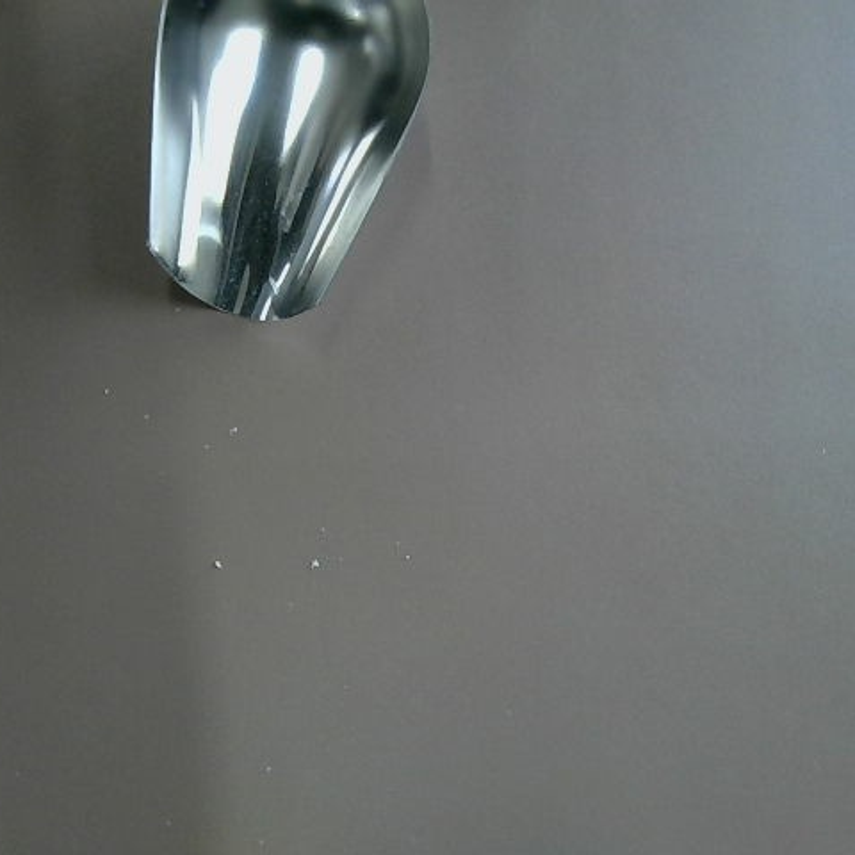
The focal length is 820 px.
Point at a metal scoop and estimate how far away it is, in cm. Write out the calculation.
Pixel: (284, 97)
Edge pixels: (151, 153), (390, 162)
Size in pixels = √((390 − 151)² + (162 − 153)²) = 239 px
True size ≈ 8.7 cm
Depth = focal length × true size / size in pixels = 820 × 8.7 / 239 = 29.8 cm
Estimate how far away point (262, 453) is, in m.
0.333
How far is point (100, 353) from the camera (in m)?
0.327
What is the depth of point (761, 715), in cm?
35.2
